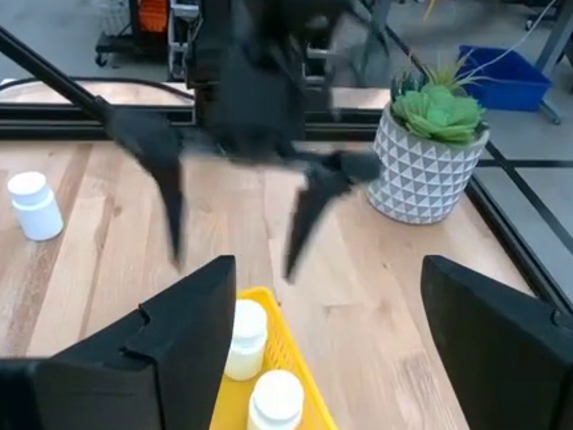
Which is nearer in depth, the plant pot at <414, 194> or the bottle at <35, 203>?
That would be the bottle.
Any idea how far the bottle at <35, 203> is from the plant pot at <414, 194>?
I'd say 42.7 centimetres.
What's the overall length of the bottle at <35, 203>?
It measures roughly 7.6 centimetres.
